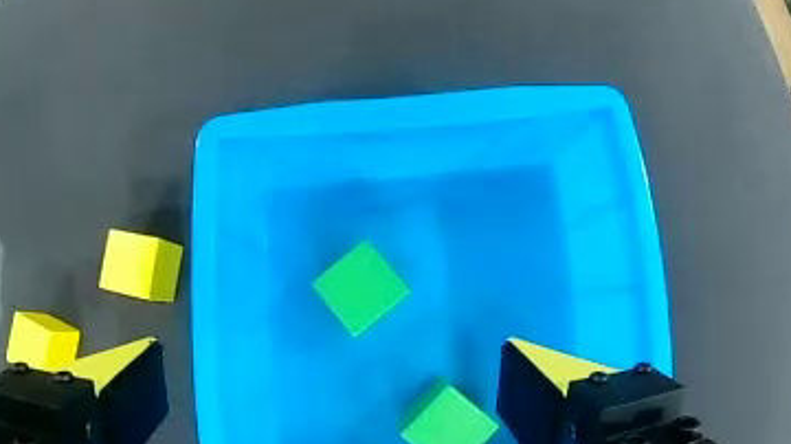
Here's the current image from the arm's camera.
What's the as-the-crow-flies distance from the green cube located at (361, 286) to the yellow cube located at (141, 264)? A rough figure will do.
10 centimeters
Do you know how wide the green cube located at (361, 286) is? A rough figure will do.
3 centimeters
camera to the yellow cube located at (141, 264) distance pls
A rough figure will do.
20 centimeters
